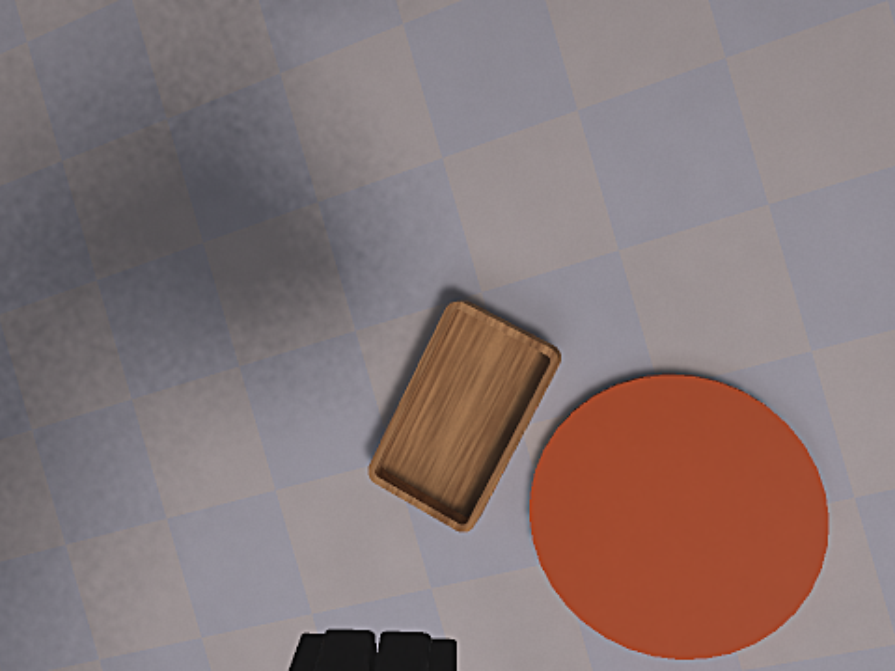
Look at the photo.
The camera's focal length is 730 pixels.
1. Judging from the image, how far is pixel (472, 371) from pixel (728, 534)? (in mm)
93 millimetres
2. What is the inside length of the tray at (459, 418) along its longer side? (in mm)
61 millimetres
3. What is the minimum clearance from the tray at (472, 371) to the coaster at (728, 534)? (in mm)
8 millimetres
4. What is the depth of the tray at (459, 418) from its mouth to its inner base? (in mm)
8 millimetres
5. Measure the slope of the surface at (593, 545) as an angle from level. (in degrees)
0 degrees
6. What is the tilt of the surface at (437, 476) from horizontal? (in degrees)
0 degrees
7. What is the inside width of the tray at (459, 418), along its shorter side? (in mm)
35 millimetres
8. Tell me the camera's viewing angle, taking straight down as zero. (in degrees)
15 degrees
